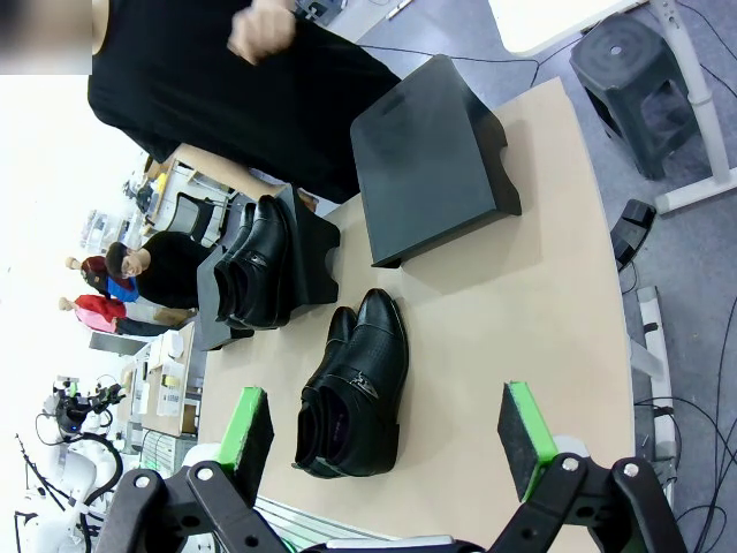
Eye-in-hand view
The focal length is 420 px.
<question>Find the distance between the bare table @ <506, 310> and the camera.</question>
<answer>48.0 cm</answer>
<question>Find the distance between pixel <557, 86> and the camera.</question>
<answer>49.3 cm</answer>
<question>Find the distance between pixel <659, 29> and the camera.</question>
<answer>109.6 cm</answer>
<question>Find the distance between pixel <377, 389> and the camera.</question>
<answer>54.2 cm</answer>
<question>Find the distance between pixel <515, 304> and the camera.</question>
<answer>47.1 cm</answer>
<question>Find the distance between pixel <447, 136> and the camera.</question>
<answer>50.6 cm</answer>
